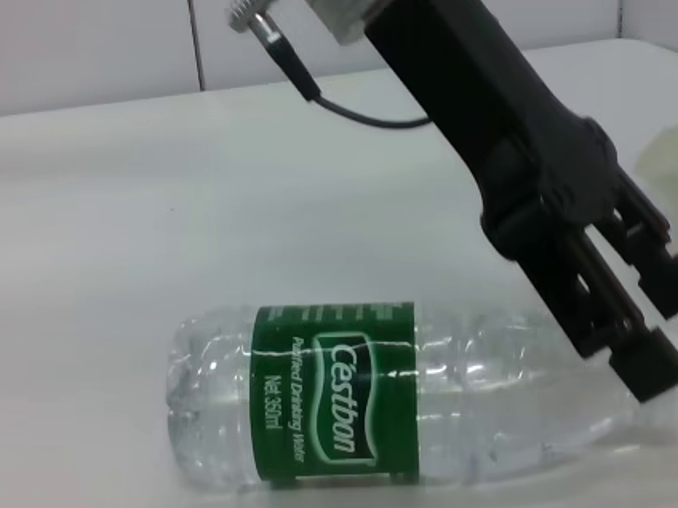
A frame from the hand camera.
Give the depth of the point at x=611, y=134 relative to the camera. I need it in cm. 66.3
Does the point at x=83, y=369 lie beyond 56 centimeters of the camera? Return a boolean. False
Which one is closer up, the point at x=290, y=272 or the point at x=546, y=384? point at x=546, y=384
